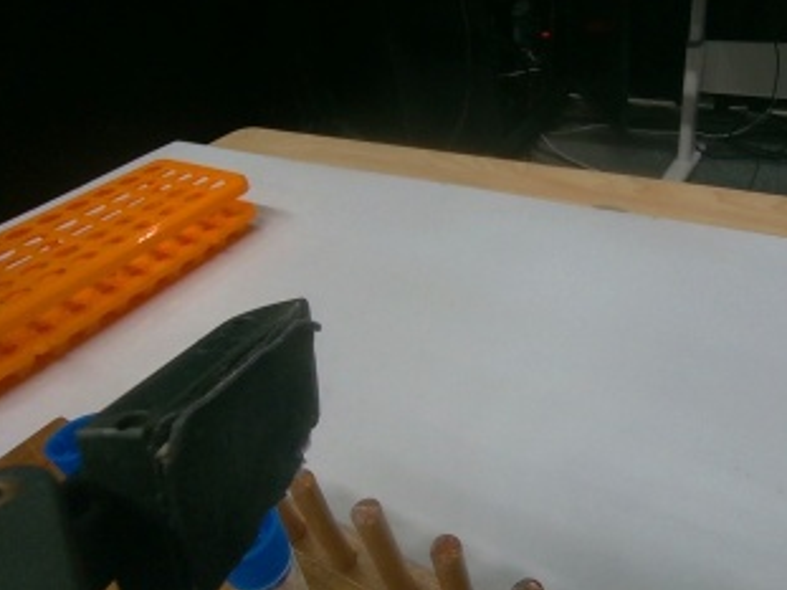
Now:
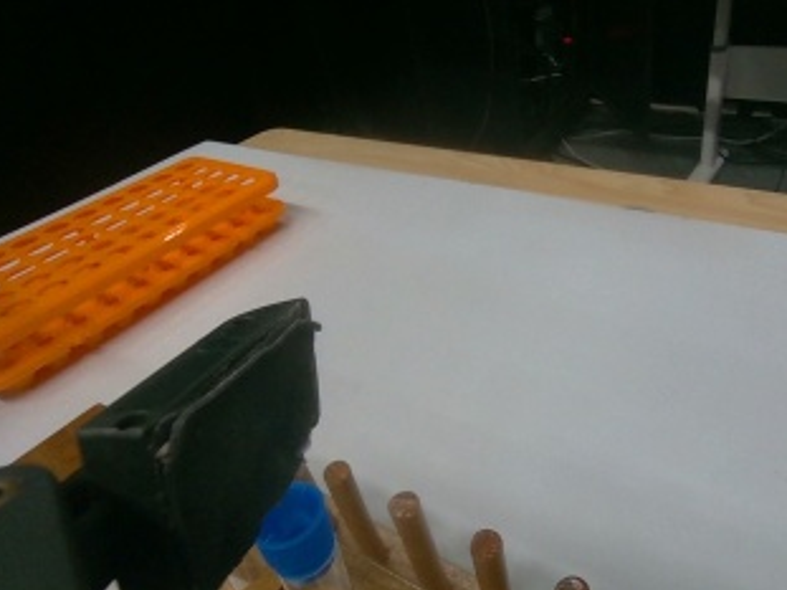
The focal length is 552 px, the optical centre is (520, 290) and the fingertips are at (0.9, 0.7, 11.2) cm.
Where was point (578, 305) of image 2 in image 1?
[551, 307]
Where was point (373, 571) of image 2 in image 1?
[332, 579]
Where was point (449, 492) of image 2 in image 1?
[425, 497]
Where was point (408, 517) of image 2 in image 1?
[371, 524]
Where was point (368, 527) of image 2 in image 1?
[335, 534]
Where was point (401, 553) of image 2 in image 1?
[366, 558]
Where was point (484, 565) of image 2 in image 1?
[444, 569]
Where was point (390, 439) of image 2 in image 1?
[363, 444]
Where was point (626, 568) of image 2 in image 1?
[608, 574]
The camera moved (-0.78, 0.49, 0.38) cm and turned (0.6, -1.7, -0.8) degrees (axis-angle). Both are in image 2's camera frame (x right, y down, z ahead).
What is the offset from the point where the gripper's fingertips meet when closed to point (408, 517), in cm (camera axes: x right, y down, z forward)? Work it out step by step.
Match in image 1: (371, 524)
Lens distortion: small
Without the rotation = (371, 524) rotated by (-0.6, 1.7, 0.8) degrees = (385, 527)
Shift in x = 385 − 408 = -23 px
Pixels from centre = 385 − 520 = -135 px
Depth = (focal length × move right − pixels from centre × move ahead) / shift = (552 × (-0.78) − (-135) × 0.38) / (-23) = (-430.56 − (-51.3)) / (-23) = -379.26 / (-23) = 16.5 cm
Right of the camera = (x − centre x) × depth / focal length = (408 − 520) × 16.5 / 552 = -3.3 cm
Down from the camera = (y − centre y) × depth / focal length = (517 − 290) × 16.5 / 552 = 6.8 cm
From the fingertips = (right, down, depth) − fingertips = (-3.3, 6.8, 16.5) − (0.9, 0.7, 11.2) = (-4.2, 6.1, 5.3) cm
If I closed now, would that point be between the fingertips? no
